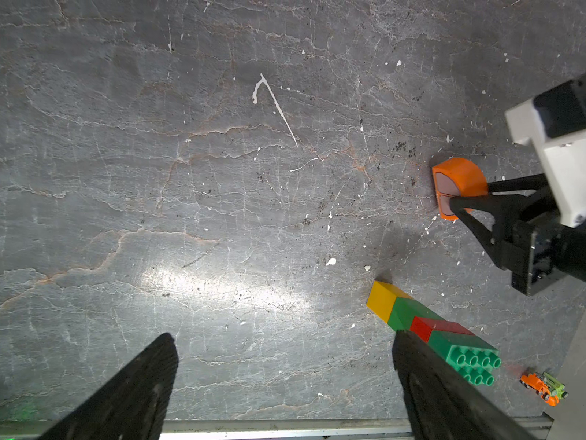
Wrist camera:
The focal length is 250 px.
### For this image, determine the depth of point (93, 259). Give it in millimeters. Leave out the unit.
203

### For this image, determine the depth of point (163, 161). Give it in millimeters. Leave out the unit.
206

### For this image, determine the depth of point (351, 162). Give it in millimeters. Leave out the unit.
268

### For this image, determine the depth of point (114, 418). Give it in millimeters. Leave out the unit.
62

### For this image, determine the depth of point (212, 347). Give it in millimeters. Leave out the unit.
256

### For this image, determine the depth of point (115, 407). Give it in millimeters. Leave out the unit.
63

